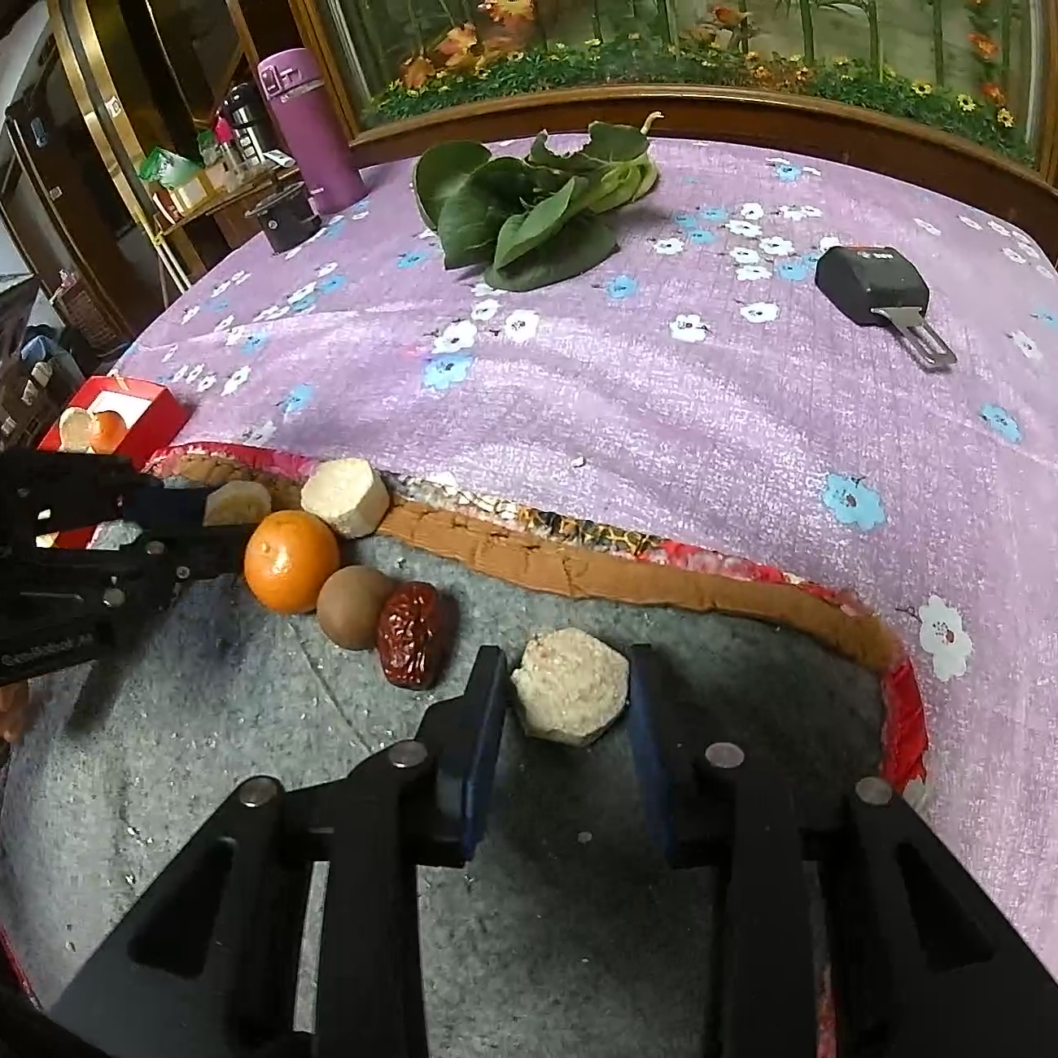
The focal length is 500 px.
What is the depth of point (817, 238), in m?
0.241
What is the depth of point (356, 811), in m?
0.062
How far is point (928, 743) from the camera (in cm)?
9.3
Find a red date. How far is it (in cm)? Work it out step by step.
Position in the image: (415, 626)
Endpoints: (376, 625), (451, 644)
Span in pixels = sqrt((451 - 376)^2 + (644 - 625)^2) = 77 px
True span: about 2.1 cm
Depth = focal length * true span / span in pixels = 500 * 2.1 / 77 = 13.6 cm
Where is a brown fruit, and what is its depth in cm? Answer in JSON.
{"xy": [352, 596], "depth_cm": 13.0}
